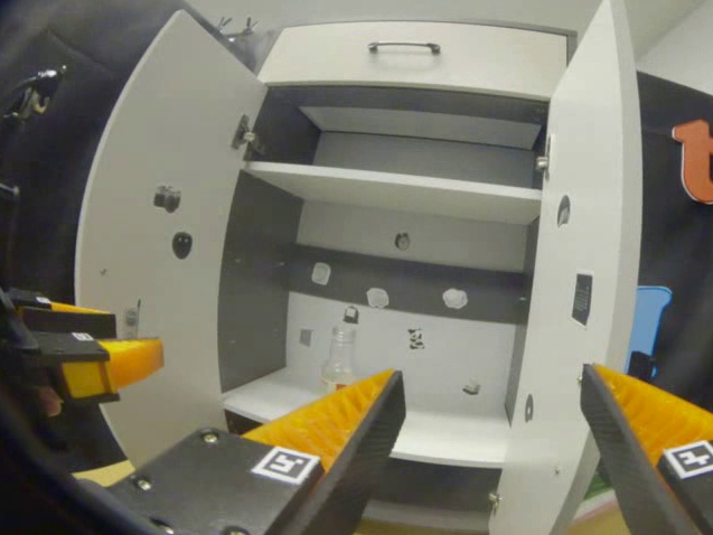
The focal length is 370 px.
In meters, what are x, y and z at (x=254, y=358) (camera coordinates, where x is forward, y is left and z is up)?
(0.666, 0.209, -0.198)

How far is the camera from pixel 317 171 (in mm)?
513

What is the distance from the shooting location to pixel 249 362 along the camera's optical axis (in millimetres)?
649

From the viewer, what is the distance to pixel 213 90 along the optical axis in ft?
1.324

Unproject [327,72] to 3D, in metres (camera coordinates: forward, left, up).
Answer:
(0.487, 0.071, 0.332)

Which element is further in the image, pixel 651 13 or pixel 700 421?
pixel 651 13

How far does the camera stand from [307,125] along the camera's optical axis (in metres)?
0.691

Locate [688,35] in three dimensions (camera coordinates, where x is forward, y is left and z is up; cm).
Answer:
(103.9, -192.7, 168.1)

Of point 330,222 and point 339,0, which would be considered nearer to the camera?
point 330,222

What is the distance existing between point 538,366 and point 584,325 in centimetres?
14.1

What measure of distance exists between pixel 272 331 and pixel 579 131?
67.3 centimetres

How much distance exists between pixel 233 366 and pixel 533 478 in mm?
499

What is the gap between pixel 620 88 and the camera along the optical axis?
0.156 metres

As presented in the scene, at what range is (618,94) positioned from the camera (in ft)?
0.527

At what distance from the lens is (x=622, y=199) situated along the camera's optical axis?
0.158 meters

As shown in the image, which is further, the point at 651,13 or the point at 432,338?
the point at 651,13

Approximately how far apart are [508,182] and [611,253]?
0.541 metres

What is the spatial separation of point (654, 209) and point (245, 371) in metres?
0.988

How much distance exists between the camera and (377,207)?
0.726 m

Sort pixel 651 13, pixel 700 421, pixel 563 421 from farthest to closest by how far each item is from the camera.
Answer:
pixel 651 13
pixel 563 421
pixel 700 421

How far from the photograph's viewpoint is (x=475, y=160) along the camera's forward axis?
26.53 inches

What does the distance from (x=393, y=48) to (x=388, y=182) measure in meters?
0.248

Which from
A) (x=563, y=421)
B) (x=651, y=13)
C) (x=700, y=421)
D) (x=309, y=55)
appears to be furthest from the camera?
(x=651, y=13)
